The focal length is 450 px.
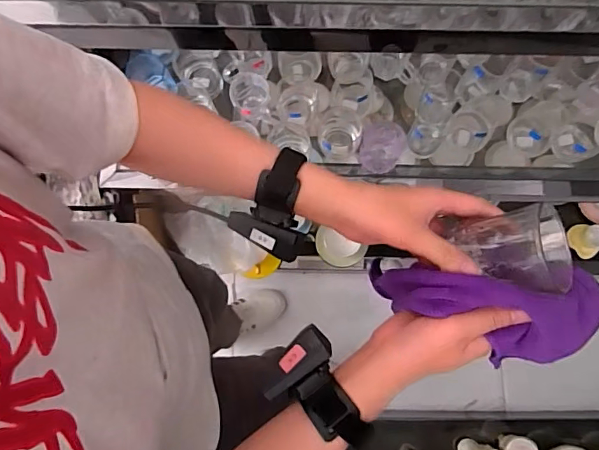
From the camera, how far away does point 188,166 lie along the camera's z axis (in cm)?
39.2

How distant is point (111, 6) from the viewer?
0.607 m

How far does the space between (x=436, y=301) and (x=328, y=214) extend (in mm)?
112

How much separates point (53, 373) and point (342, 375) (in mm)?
214

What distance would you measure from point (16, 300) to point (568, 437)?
139.4cm

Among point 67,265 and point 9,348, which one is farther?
point 67,265

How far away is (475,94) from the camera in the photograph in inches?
33.39

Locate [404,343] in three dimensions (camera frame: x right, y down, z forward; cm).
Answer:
(8.4, 9.5, 36.1)

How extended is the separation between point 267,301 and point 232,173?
945 mm

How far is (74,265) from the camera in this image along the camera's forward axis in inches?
12.52

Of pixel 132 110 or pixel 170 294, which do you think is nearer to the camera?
pixel 132 110

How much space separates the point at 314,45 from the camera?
0.540 metres

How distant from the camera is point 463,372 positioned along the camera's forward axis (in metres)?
1.330

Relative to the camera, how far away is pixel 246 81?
817 mm

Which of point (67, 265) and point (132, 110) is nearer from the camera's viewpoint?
point (67, 265)

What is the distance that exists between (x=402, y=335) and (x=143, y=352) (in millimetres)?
223

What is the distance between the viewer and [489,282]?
1.104 feet

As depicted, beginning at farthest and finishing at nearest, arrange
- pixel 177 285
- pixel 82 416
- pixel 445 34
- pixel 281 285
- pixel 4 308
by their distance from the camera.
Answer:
pixel 281 285 > pixel 177 285 > pixel 445 34 > pixel 82 416 > pixel 4 308

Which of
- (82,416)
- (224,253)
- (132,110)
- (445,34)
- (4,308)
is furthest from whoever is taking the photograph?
(224,253)

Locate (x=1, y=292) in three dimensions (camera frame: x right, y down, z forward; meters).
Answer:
(-0.156, 0.035, 0.243)

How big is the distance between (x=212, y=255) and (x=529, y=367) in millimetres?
1114

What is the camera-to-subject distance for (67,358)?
0.297 metres

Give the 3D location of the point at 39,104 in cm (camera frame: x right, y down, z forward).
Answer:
(-16.8, -7.8, 30.1)
